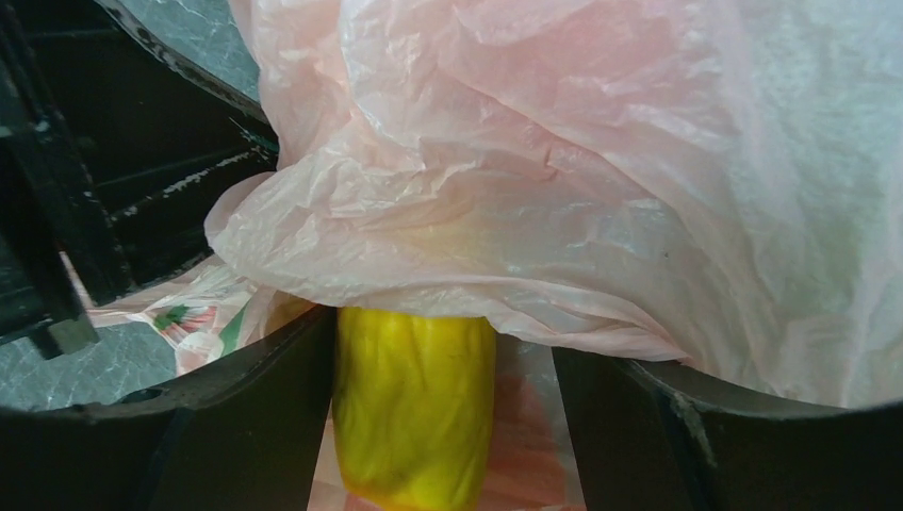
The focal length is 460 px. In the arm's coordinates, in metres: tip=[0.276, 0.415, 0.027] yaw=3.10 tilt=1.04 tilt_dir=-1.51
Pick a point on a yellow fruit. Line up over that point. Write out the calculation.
Yellow fruit: pixel (416, 415)
Going straight down, the gripper lands at: (445, 310)
Offset right in the picture ~ 0.000 m
Offset up in the picture ~ -0.026 m
Picture right, in the arm's axes = (cos(yaw), sin(yaw)) = (cos(3.10), sin(3.10)) = (-0.999, 0.042)
Picture up, in the arm's axes = (-sin(yaw), cos(yaw)) = (-0.042, -0.999)
Move = offset right * picture right + offset up * picture up = 0.000 * (-0.999, 0.042) + (-0.026) * (-0.042, -0.999) = (0.001, 0.026) m
Goal = tip + move = (0.276, 0.415) + (0.001, 0.026) = (0.277, 0.441) m
Distance to move = sqrt(0.001**2 + 0.026**2) = 0.026 m
Lined up before the move (within 0.02 m)? 0.026 >= 0.02, so no
